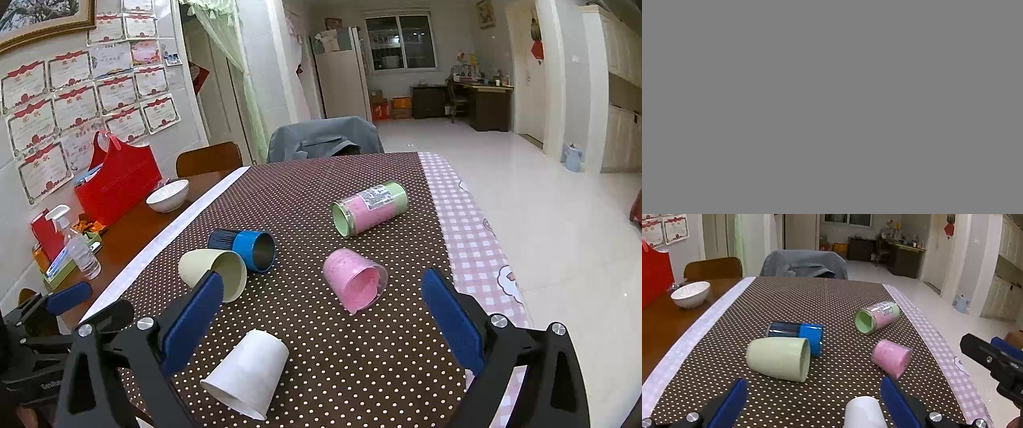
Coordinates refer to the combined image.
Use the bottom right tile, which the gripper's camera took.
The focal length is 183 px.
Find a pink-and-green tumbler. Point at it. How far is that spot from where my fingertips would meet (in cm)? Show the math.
Where the fingertips would meet: at (812, 377), depth ≈ 13.1 cm
Pink-and-green tumbler: at (877, 317), depth ≈ 43.4 cm
Forward = object depth - fingertip depth = 43.4 - 13.1 = 30.3 cm
Right of the fingertips ≈ 16.0 cm
Down from the fingertips ≈ -6.5 cm
Total distance = √(forward² + right² + down²) = √(30.3² + 16.0² + (-6.5)²) = 34.9 cm
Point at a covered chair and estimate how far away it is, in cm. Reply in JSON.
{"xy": [805, 266], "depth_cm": 102.6}
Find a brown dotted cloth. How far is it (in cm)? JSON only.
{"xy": [782, 427], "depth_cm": 24.6}
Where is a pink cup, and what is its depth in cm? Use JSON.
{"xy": [891, 358], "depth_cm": 31.9}
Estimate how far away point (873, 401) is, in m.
0.235
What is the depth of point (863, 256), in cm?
447.8
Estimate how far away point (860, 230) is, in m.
4.435
